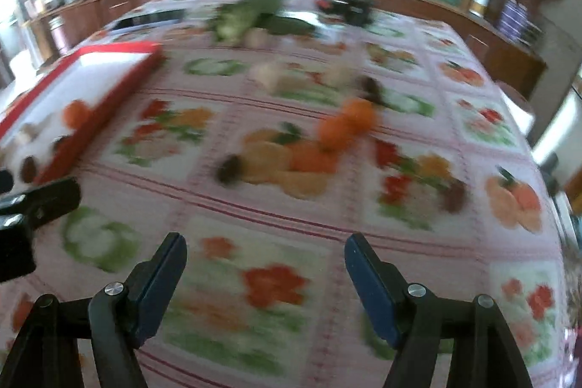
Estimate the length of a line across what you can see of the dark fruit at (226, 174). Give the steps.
True size ≈ 2.6 cm
Edge pixels: (219, 182), (241, 160)
Apparent size = sqrt((241 - 219)^2 + (182 - 160)^2) = 31 px
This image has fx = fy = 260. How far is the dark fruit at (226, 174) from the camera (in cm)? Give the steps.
Distance = focal length * true size / apparent size = 260 * 2.6 / 31 = 21.8 cm
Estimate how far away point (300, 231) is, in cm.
17.8
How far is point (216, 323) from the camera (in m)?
0.14
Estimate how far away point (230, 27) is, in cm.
34.2
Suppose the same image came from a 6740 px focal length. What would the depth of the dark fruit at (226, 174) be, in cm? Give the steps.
Distance = focal length * true size / apparent size = 6740 * 2.6 / 31 = 565.3 cm
